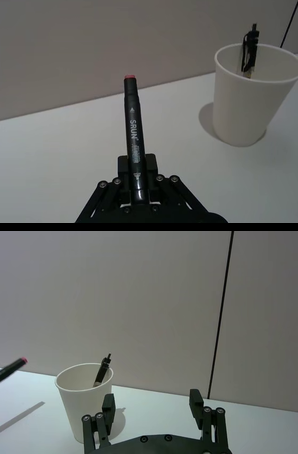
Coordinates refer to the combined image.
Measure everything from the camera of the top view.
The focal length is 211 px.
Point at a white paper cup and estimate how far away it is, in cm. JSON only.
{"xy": [248, 101], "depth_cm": 21.7}
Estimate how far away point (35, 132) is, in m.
0.32
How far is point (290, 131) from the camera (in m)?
0.29
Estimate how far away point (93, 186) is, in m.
0.24
